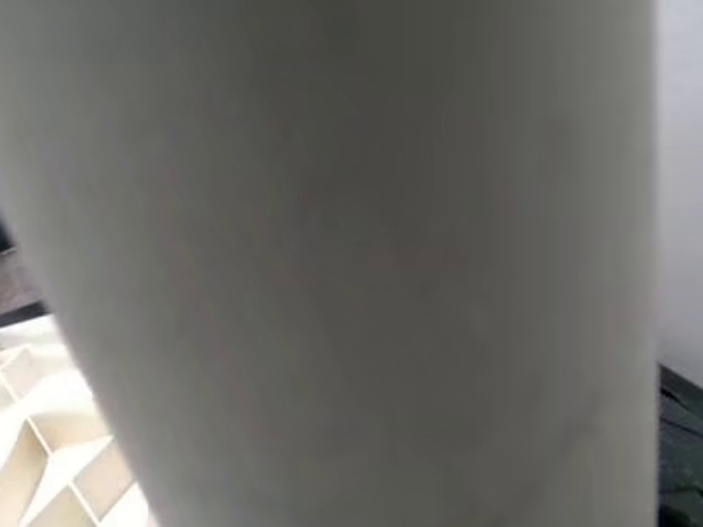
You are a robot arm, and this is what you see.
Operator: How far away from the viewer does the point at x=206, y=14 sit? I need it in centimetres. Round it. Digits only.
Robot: 4
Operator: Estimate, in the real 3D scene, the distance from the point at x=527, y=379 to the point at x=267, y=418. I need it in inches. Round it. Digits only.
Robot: 1
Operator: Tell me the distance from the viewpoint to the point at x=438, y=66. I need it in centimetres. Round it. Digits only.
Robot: 5
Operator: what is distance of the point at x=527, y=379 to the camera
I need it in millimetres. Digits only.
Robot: 55
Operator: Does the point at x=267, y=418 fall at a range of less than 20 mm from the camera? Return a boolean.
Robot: False
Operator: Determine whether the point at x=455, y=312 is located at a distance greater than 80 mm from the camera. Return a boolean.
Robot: False
